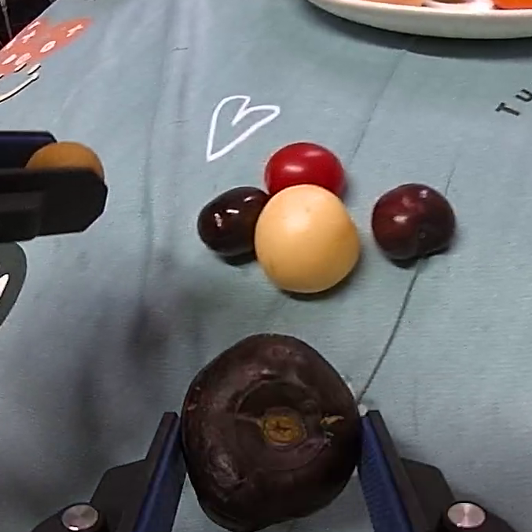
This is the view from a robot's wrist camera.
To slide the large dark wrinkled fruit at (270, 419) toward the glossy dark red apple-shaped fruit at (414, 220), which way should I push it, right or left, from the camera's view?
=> right
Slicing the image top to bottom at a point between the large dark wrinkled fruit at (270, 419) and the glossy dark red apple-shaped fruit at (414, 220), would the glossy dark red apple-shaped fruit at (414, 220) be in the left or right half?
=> right
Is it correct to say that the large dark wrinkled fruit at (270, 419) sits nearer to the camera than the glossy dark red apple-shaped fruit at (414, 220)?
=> yes
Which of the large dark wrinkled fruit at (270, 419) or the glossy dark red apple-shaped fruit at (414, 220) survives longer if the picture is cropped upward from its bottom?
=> the glossy dark red apple-shaped fruit
